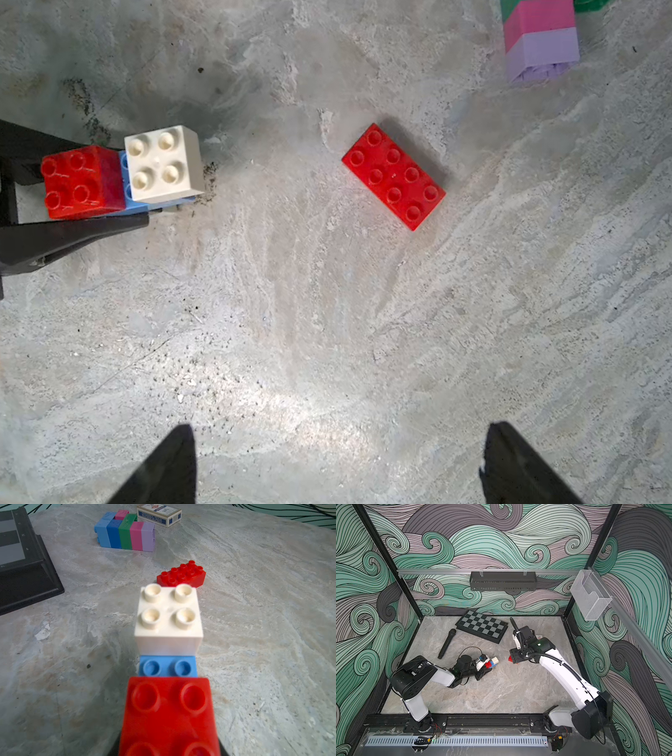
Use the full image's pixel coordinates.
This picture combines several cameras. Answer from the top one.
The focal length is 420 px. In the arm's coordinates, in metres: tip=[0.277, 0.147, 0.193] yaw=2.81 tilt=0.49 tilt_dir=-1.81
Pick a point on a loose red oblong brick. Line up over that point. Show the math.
Loose red oblong brick: pixel (394, 176)
Spot straight below the gripper: (349, 293)
Gap right in the image ≈ 0.028 m
Gap up in the image ≈ 0.073 m
Image right, in the arm's axes = (cos(yaw), sin(yaw)) = (cos(2.81), sin(2.81)) = (-0.946, 0.326)
Image up, in the arm's axes = (-sin(yaw), cos(yaw)) = (-0.326, -0.946)
Move = gap right * image right + gap up * image up = 0.028 * (-0.946, 0.326) + 0.073 * (-0.326, -0.946) = (-0.050, -0.060) m
Target = tip + move = (0.277, 0.147) + (-0.050, -0.060) = (0.227, 0.087) m
Length of the move = sqrt((-0.050)^2 + (-0.060)^2) = 0.078 m
Lined up already (within 0.02 m)? 0.078 >= 0.02, so no
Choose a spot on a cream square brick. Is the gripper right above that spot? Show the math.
Cream square brick: pixel (162, 163)
Spot straight below the gripper: (349, 293)
Gap right in the image ≈ -0.103 m
Gap up in the image ≈ 0.075 m
Image right, in the arm's axes = (cos(yaw), sin(yaw)) = (cos(2.81), sin(2.81)) = (-0.946, 0.326)
Image up, in the arm's axes = (-sin(yaw), cos(yaw)) = (-0.326, -0.946)
Move = gap right * image right + gap up * image up = -0.103 * (-0.946, 0.326) + 0.075 * (-0.326, -0.946) = (0.073, -0.105) m
Target = tip + move = (0.277, 0.147) + (0.073, -0.105) = (0.350, 0.042) m
Length of the move = sqrt(0.073^2 + (-0.105)^2) = 0.128 m
Lined up (within 0.02 m)? 0.128 >= 0.02, so no
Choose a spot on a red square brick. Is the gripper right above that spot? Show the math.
Red square brick: pixel (81, 182)
Spot straight below the gripper: (349, 293)
Gap right in the image ≈ -0.144 m
Gap up in the image ≈ 0.064 m
Image right, in the arm's axes = (cos(yaw), sin(yaw)) = (cos(2.81), sin(2.81)) = (-0.946, 0.326)
Image up, in the arm's axes = (-sin(yaw), cos(yaw)) = (-0.326, -0.946)
Move = gap right * image right + gap up * image up = -0.144 * (-0.946, 0.326) + 0.064 * (-0.326, -0.946) = (0.115, -0.107) m
Target = tip + move = (0.277, 0.147) + (0.115, -0.107) = (0.392, 0.040) m
Length of the move = sqrt(0.115^2 + (-0.107)^2) = 0.157 m
Lined up (within 0.02 m)? 0.157 >= 0.02, so no
